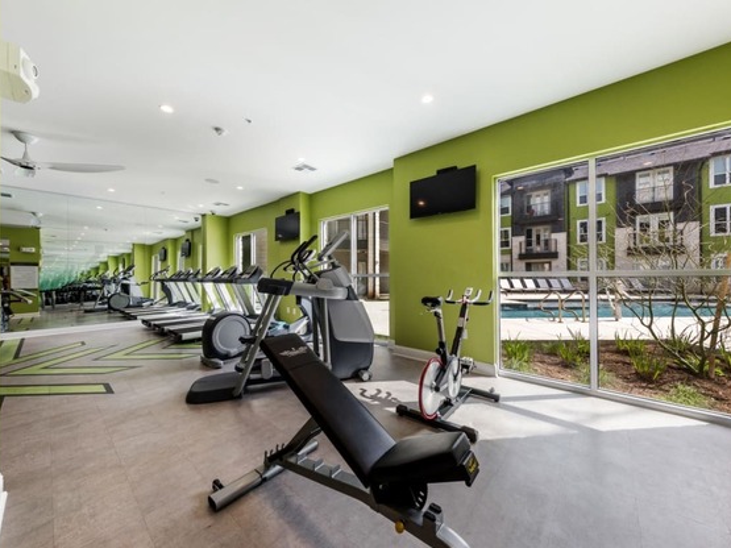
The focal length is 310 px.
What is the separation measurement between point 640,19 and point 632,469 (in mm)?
3238

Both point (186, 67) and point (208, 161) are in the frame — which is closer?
point (186, 67)

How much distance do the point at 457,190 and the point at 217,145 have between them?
11.5 ft

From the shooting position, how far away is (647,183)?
334 cm

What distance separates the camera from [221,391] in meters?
3.05

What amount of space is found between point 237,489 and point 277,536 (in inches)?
14.7

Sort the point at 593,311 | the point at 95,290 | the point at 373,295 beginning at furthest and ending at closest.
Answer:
the point at 95,290, the point at 373,295, the point at 593,311

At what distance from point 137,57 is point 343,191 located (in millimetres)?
4142

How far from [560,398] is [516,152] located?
286cm

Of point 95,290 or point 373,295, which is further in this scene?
point 95,290

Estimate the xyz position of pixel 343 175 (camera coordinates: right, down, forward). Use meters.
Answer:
(-0.45, -1.90, 6.03)

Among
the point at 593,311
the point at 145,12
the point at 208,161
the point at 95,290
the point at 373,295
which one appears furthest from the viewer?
the point at 95,290

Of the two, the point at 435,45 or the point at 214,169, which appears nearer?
the point at 435,45

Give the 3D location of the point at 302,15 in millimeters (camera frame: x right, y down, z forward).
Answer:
(-475, -1924, 2301)

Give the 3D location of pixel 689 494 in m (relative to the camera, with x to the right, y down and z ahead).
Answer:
(1.85, 1.26, 1.85)

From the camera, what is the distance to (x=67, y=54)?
8.51ft

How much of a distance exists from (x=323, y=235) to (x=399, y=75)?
4.37 m

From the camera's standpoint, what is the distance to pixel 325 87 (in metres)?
3.19

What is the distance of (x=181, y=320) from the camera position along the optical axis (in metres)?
6.54

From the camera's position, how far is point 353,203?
6315 millimetres

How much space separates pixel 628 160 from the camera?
3.39 metres

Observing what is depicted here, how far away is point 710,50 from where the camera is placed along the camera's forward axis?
108 inches

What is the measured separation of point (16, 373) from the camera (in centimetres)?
379
